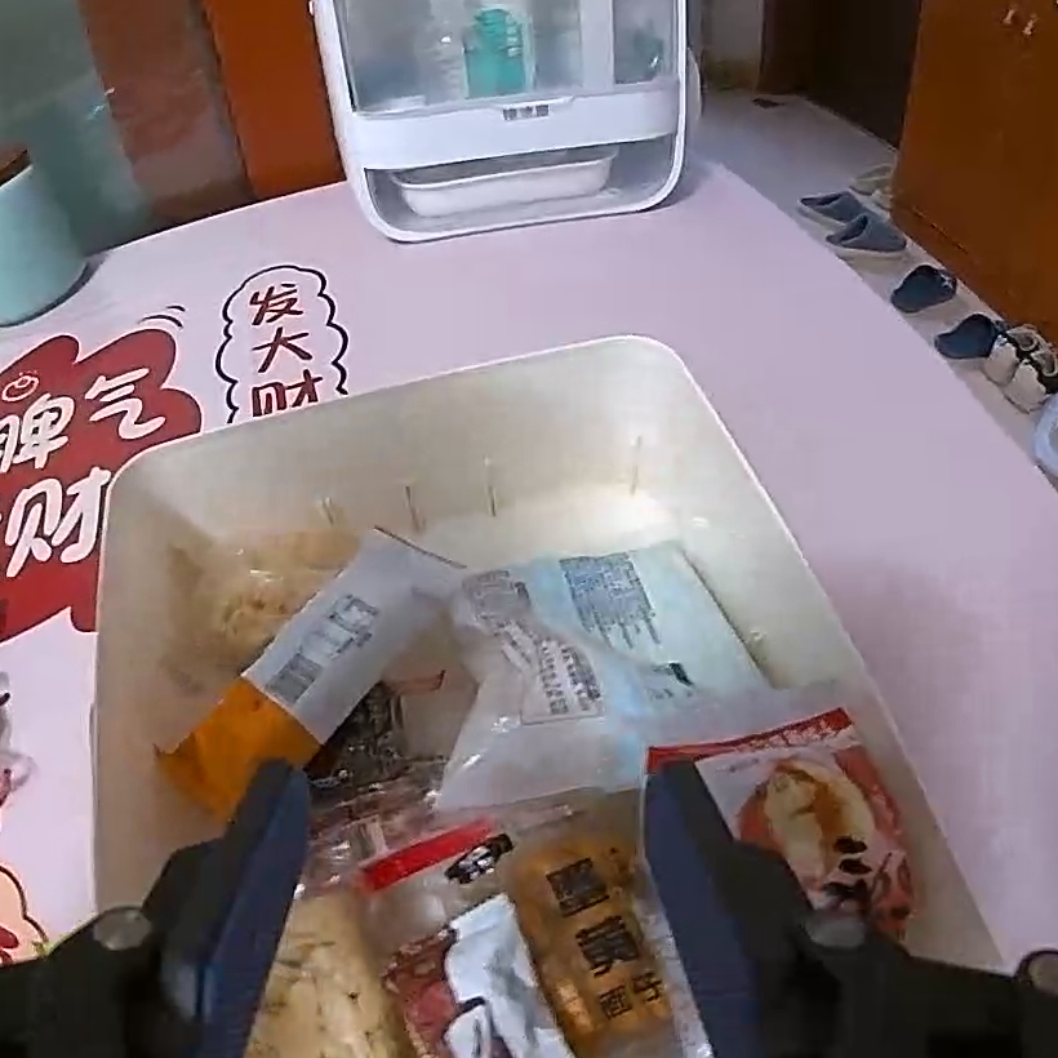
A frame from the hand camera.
For the grey-and-orange packet at [319, 676] to be centred across the width of the image, it must move to the right.
Distance to the camera of the dark red packet at [499, 1025], compared with the cream bin at [396, 405]: closer.
Moving the dark red packet at [499, 1025] over to the grey-and-orange packet at [319, 676] requires a horizontal shift in the frame to the left.
Toward the grey-and-orange packet at [319, 676], the cream bin at [396, 405] needs a camera-frame move of 2.2 cm left, 10.6 cm down and 5.0 cm back.
Sliding the dark red packet at [499, 1025] over to the cream bin at [396, 405] would move it in the image in this vertical direction: up.
